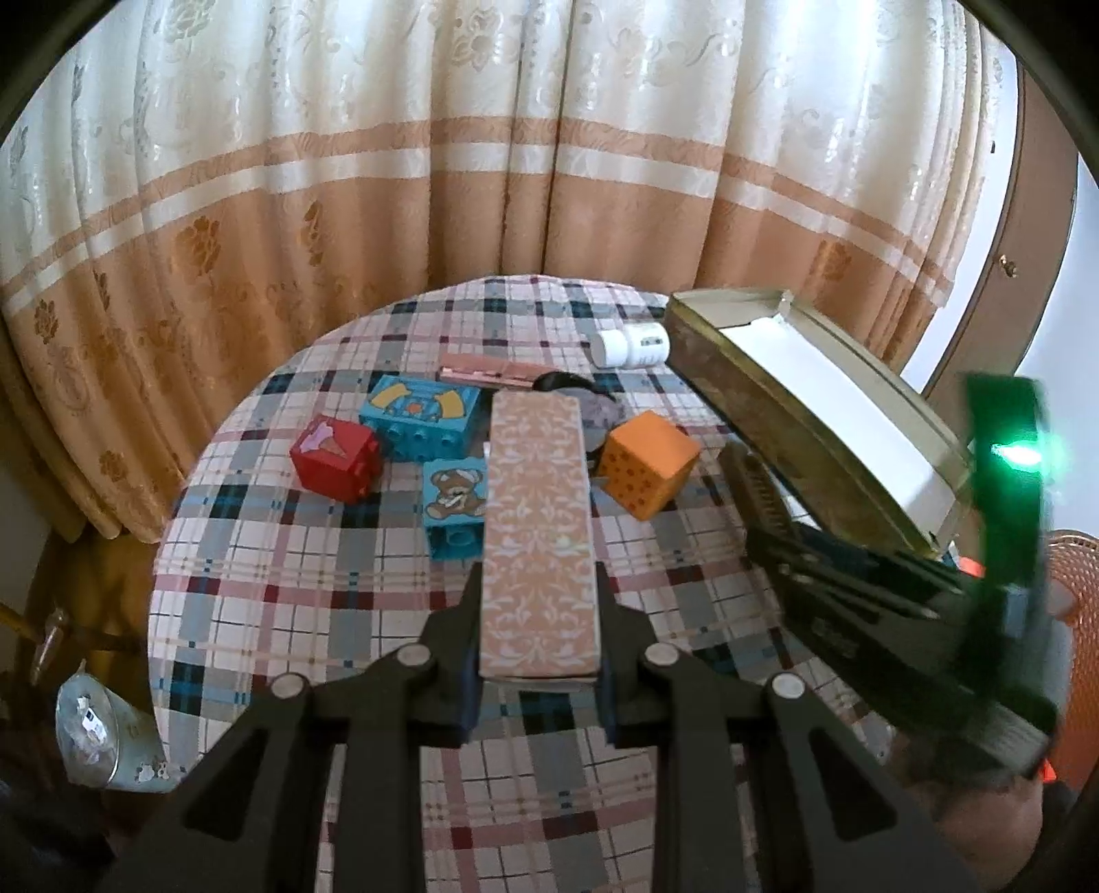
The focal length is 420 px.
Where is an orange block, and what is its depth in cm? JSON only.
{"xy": [650, 457], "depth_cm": 20.6}
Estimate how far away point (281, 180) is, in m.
0.293
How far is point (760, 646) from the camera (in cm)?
17.8
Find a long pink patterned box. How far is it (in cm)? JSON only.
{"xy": [540, 618], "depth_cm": 8.4}
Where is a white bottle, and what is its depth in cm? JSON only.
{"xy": [635, 345], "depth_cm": 30.0}
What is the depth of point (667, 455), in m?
0.208
